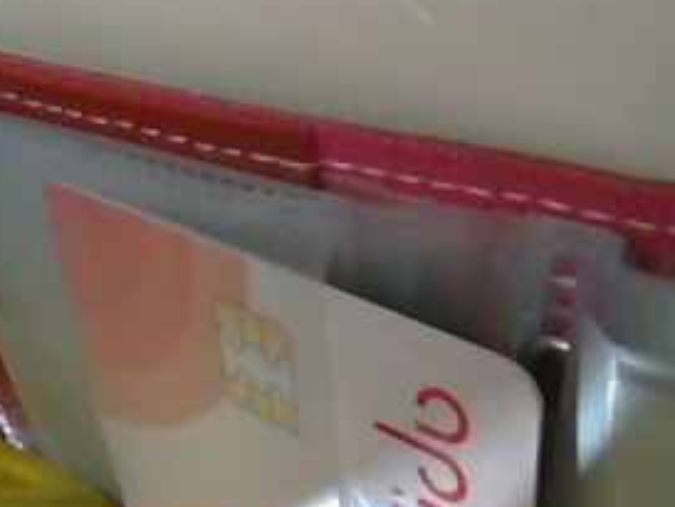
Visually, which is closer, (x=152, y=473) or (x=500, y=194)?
(x=500, y=194)

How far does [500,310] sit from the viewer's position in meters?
0.070

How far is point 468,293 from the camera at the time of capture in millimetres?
72

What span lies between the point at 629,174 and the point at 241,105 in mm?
34

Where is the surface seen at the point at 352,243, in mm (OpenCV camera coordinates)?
(1, -1, 77)

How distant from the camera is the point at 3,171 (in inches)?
4.05

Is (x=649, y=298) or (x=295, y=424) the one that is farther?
(x=295, y=424)

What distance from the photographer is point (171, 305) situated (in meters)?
0.090

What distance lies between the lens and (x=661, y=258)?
0.207ft

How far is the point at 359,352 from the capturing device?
0.077 m

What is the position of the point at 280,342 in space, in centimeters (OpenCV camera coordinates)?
(-0.5, 0.8, 8.3)

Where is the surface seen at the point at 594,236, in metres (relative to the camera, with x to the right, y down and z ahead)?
(0.017, -0.001, 0.065)

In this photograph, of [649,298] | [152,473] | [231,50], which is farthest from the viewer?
[152,473]

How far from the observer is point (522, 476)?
7.1cm

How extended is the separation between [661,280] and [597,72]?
0.56 inches

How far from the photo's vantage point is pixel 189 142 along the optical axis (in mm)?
86

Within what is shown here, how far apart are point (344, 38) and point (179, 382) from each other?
38mm

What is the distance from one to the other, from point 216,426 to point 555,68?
0.048m

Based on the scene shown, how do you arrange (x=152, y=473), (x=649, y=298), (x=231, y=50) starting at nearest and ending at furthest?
(x=649, y=298), (x=231, y=50), (x=152, y=473)

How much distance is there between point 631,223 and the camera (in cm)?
6.3

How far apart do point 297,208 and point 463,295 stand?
1.6 centimetres

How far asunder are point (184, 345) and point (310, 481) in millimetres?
17

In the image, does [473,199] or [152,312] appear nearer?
[473,199]
